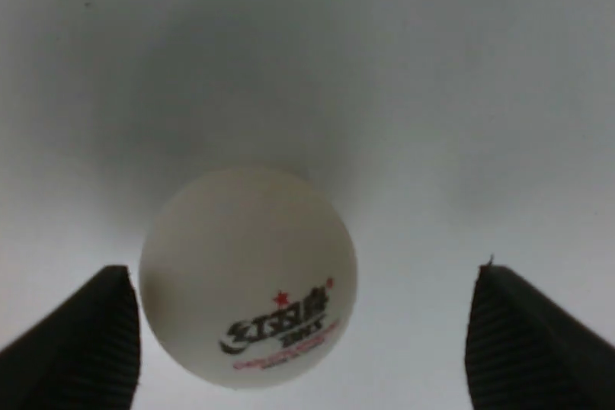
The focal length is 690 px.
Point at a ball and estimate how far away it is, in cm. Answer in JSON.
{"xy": [248, 252], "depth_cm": 11.2}
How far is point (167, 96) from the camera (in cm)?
14.3
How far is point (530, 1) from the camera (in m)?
0.144
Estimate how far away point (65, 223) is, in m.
0.146
